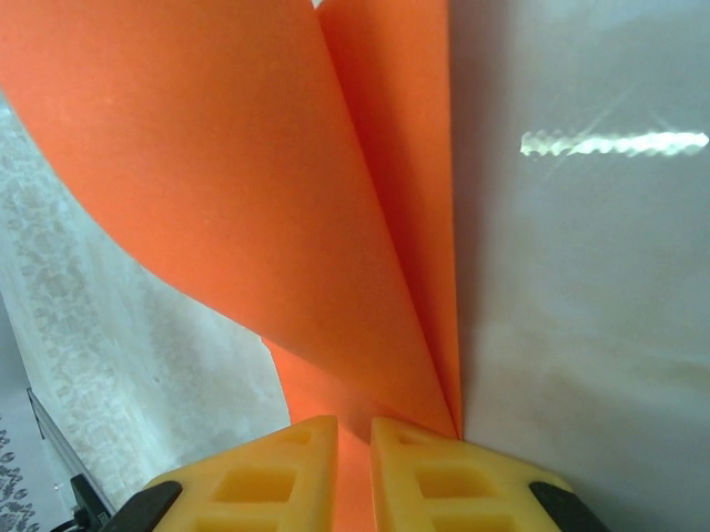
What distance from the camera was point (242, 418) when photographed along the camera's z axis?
5.38 inches

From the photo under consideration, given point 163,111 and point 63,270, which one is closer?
point 163,111

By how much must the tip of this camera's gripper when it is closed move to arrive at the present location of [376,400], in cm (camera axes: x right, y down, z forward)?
(0.3, -1.1, -1.1)

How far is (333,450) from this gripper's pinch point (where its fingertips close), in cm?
1.5

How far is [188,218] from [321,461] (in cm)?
4.5

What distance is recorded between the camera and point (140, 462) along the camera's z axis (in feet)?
0.80

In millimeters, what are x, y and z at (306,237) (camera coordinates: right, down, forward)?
(-8, -5, 69)

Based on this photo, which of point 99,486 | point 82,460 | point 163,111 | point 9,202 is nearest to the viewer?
point 163,111

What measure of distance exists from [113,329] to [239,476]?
171mm

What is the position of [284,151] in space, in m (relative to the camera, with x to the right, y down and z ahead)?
(-0.010, -0.018, 0.065)

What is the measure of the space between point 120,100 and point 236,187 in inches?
0.79

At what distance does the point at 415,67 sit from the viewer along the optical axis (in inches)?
2.42

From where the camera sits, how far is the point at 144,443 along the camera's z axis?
22.5 cm

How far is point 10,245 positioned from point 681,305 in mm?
435

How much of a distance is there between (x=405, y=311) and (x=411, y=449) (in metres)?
0.02

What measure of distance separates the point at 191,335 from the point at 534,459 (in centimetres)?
11.5

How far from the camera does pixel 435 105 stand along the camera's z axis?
6.2 centimetres

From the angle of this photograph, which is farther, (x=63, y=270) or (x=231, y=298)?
(x=63, y=270)

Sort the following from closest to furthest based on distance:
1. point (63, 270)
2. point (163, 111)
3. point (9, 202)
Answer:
point (163, 111)
point (63, 270)
point (9, 202)

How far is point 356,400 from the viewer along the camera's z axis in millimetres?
87

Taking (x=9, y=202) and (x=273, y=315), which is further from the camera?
(x=9, y=202)

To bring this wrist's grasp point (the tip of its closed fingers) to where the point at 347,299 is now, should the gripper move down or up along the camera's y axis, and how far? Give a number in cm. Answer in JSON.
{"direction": "up", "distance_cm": 3.0}

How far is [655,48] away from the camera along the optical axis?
0.148 feet

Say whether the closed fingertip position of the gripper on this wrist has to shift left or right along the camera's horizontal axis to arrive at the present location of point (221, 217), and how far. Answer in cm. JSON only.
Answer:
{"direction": "left", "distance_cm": 2.2}

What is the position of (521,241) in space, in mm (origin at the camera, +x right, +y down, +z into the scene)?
(23, -4, 60)

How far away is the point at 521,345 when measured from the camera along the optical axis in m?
0.06

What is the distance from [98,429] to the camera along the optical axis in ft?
0.99
